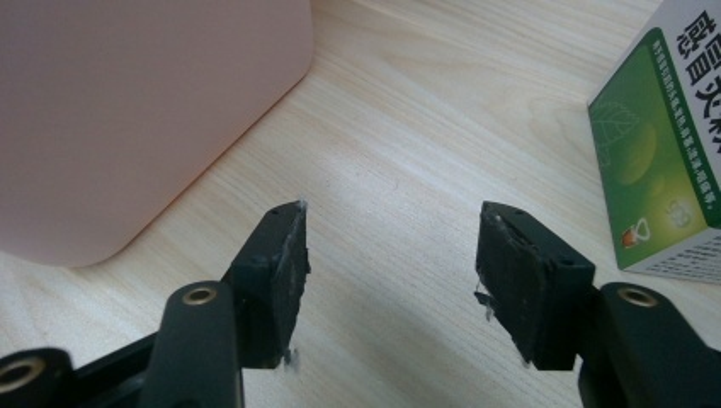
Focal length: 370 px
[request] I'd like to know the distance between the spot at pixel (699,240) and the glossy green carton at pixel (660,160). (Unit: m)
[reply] approximately 0.029 m
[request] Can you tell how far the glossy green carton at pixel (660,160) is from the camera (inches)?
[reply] approximately 4.8 in
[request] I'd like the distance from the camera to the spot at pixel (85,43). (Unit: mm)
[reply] approximately 93 mm
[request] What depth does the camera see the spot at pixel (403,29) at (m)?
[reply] approximately 0.199 m
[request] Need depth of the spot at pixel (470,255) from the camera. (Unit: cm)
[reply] approximately 14.0 cm
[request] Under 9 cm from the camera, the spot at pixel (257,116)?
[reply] no
